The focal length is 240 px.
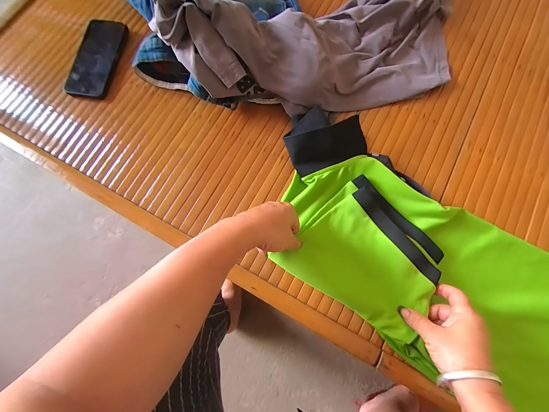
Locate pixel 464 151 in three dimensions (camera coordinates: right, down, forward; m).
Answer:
(0.322, -0.092, 0.405)

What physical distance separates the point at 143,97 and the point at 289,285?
425mm

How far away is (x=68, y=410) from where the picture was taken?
0.495ft

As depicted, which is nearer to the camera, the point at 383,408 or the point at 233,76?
the point at 233,76

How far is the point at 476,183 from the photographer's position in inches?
15.41

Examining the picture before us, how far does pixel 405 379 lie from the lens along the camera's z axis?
1.062 ft

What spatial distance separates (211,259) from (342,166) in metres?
0.257

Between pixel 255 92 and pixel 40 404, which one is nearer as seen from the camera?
pixel 40 404

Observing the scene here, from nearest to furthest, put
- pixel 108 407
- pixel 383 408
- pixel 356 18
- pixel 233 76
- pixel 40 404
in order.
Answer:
pixel 40 404, pixel 108 407, pixel 233 76, pixel 356 18, pixel 383 408

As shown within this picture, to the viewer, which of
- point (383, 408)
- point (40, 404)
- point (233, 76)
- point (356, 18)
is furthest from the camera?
point (383, 408)

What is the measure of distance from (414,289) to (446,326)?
58 millimetres

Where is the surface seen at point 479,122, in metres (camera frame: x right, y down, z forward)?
(0.357, -0.146, 0.419)

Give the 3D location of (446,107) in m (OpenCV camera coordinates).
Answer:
(0.306, -0.176, 0.427)

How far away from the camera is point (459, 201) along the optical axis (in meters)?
0.387

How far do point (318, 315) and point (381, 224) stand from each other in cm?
16.3

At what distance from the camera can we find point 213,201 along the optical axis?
1.309 ft

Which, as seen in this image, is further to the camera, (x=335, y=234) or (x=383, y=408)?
(x=383, y=408)

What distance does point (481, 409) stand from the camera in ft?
0.744

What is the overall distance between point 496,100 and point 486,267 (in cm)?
30.1

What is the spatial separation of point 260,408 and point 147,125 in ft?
2.300

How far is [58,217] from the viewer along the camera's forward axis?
29.98 inches

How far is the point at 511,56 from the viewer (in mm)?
450

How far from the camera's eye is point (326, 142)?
37.6cm
